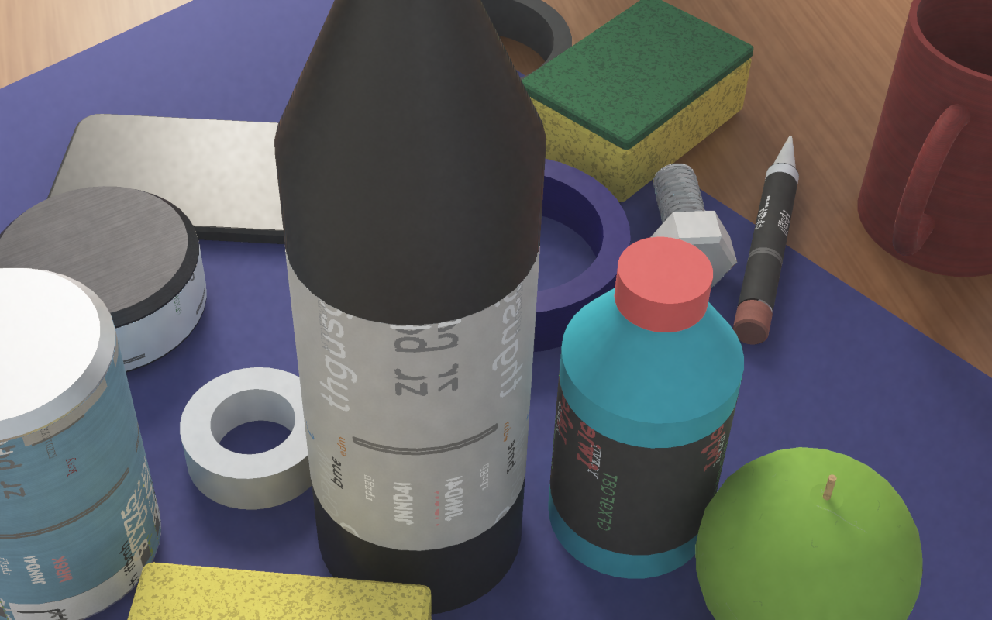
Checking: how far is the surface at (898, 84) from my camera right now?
60.8 cm

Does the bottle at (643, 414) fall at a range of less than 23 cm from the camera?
no

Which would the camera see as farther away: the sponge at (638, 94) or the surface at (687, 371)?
the sponge at (638, 94)

